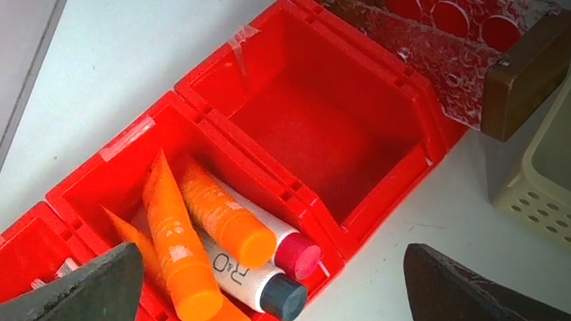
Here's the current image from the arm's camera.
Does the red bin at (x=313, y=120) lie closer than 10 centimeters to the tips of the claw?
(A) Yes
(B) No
(B)

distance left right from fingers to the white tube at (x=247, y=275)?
1.7 centimeters to the left

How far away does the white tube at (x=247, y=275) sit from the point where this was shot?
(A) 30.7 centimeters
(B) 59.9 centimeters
(A)

